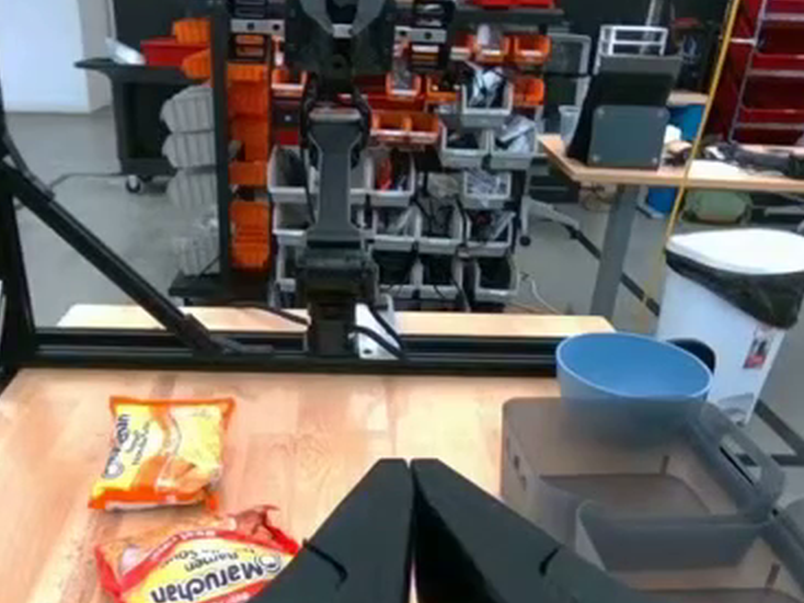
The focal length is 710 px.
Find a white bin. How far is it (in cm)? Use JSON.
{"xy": [759, 264], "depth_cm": 204.8}
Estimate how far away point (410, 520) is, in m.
0.083
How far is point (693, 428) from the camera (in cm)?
64.8
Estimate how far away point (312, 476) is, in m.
0.647
